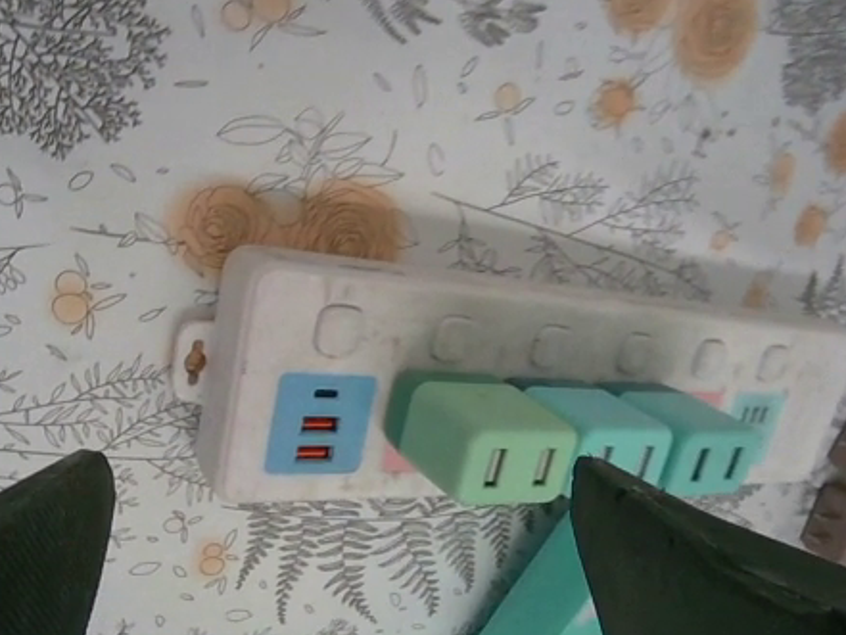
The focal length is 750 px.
Input: Compute the distance along the gripper's forward axis from the finger tips to the white power strip at x=294, y=313.
Output: 74 mm forward.
Input: How far does the hand need to go straight ahead to be even with the teal plug at x=474, y=434?
Output: It's 39 mm.
Input: How far sideways must you move the gripper to be aligned with the white power strip at x=294, y=313?
Output: 13 mm left, more or less.
